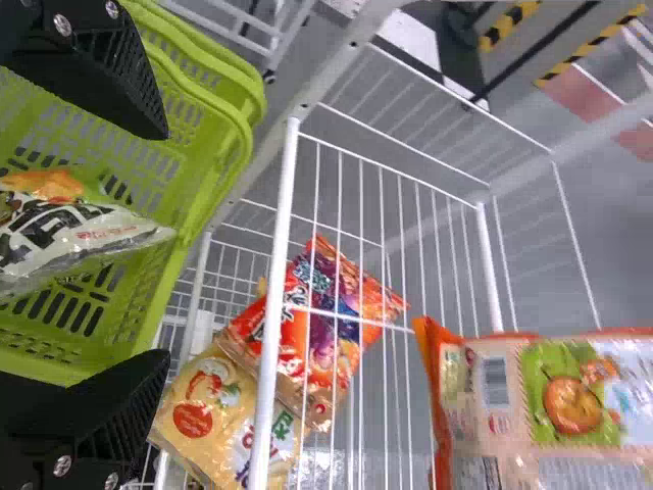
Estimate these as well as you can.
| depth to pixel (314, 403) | 46.0 cm |
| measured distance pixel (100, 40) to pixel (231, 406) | 42.1 cm |
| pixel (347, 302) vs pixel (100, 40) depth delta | 41.1 cm |
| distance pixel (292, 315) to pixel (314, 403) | 10.4 cm |
